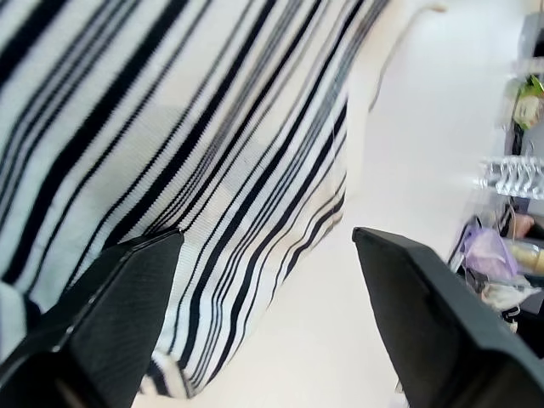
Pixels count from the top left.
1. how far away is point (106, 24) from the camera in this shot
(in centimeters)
About 6.5 cm from the camera.
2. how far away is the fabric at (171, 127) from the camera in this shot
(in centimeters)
About 8.1 cm from the camera.
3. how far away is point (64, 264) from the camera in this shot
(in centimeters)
About 7.6 cm from the camera.
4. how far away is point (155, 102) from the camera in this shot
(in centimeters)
About 7.6 cm from the camera.
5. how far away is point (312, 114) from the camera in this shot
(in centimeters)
About 12.0 cm from the camera.
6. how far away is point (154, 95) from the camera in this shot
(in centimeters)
About 7.5 cm from the camera.
